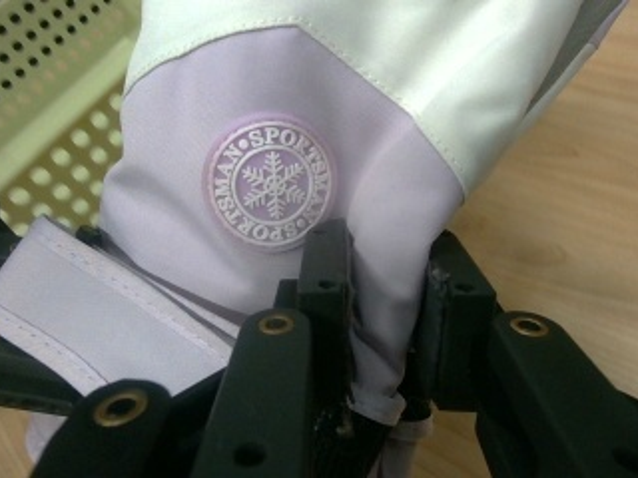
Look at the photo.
Distance, the round badge seen at (272, 184) to the surface at (585, 245)? 0.182 m
If I'm looking through this camera, how far away is the lilac fabric seen at (381, 329)? 0.089 m
Which one's further back, the surface at (262, 124) or the surface at (585, 245)? The surface at (585, 245)
Is the round badge seen at (272, 184) more than 0.04 m from where the picture was taken? Return a boolean. True
need distance the surface at (262, 124) to the lilac fabric seen at (381, 329) 0.048 m
